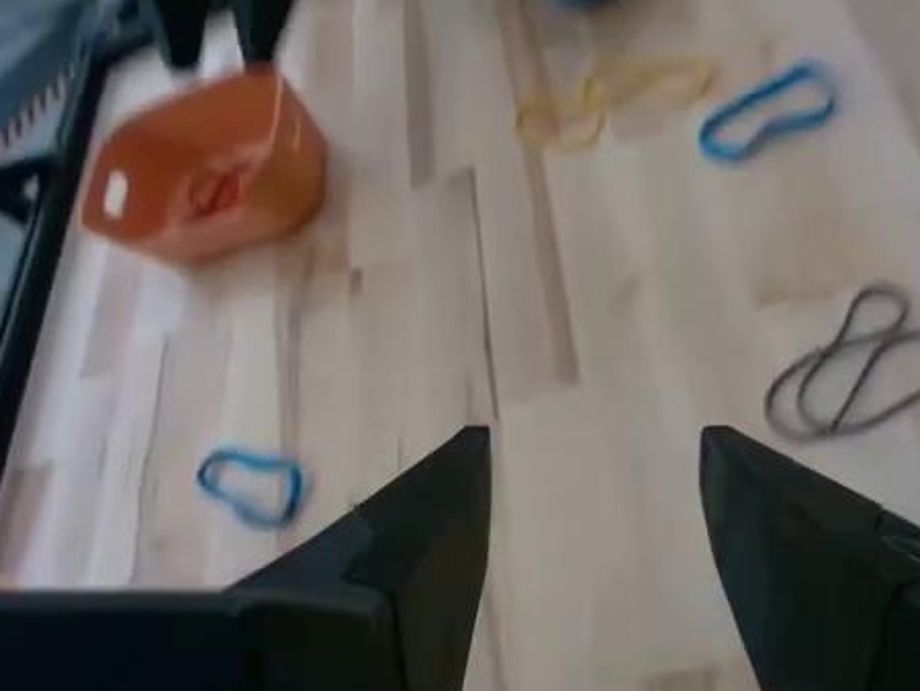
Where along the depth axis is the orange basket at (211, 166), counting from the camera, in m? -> Approx. 0.485 meters
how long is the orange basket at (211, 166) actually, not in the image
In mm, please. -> Approx. 164 millimeters
